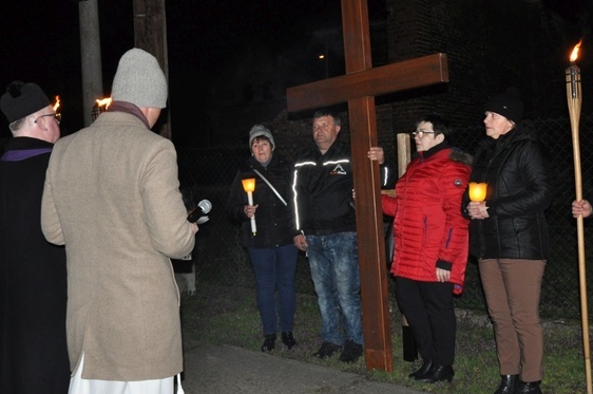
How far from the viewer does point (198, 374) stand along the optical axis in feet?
18.3

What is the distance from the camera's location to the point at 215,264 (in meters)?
10.5

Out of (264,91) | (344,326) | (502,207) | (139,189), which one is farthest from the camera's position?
(264,91)

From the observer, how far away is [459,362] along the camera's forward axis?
5.45 meters

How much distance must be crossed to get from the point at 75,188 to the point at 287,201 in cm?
331

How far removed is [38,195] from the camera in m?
3.38

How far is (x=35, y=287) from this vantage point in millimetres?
3383

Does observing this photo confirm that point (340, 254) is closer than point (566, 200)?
Yes

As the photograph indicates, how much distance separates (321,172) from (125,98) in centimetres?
301

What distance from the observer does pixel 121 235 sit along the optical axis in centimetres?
282

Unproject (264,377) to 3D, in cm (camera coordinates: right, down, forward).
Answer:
(-25, 141, 537)

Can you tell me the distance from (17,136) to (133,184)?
1.11 metres

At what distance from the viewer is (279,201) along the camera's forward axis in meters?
6.17

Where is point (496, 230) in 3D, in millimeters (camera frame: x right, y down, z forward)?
(1314, 222, 4435)

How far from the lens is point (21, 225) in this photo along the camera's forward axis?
134 inches

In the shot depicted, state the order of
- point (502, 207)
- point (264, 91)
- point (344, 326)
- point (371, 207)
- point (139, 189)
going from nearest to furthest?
point (139, 189)
point (502, 207)
point (371, 207)
point (344, 326)
point (264, 91)

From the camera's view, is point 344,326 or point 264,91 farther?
point 264,91

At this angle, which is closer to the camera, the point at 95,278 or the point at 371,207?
the point at 95,278

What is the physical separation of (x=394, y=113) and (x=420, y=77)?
5.80 metres

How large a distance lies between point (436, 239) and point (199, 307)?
13.3 feet

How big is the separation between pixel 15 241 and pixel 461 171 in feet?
9.74

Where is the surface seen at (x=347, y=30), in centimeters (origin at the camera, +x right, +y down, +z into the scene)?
(38, -125, 505)

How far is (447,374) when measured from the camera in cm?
505
